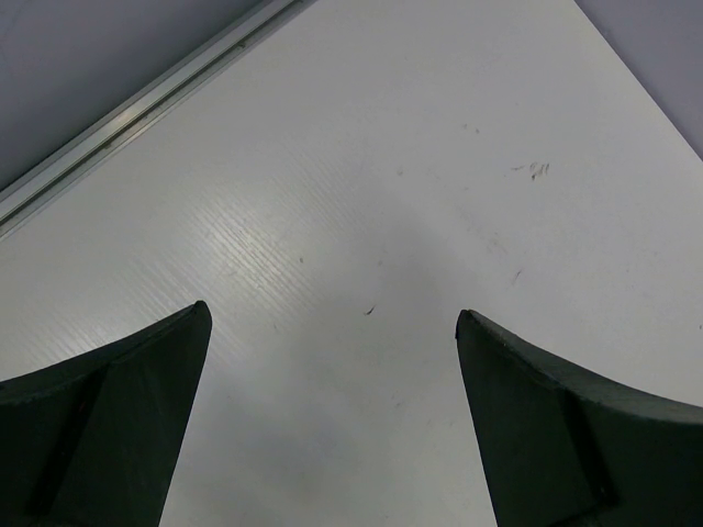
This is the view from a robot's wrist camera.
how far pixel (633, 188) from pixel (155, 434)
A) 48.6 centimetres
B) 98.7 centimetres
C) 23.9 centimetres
A
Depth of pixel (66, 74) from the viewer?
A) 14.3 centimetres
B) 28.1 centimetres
B
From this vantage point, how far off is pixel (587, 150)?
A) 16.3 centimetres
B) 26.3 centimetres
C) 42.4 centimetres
C
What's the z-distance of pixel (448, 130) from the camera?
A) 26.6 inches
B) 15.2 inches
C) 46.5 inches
B
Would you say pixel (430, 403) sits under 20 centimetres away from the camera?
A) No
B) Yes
A
